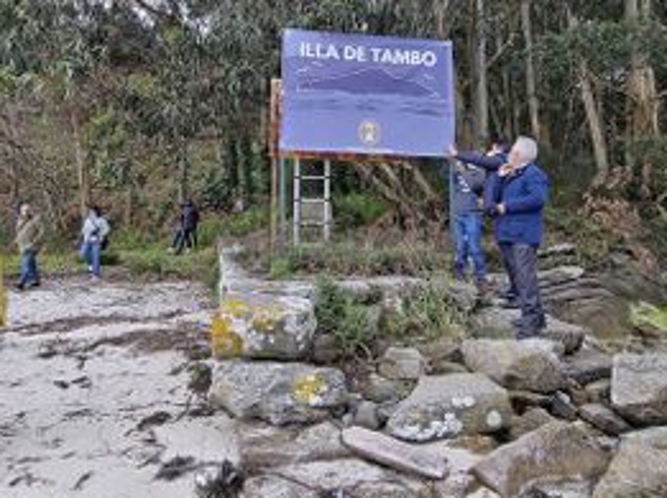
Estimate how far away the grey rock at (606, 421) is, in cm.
434.4
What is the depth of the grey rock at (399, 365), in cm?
498.0
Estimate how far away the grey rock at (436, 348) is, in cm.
512.5
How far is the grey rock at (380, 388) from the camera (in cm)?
475.0
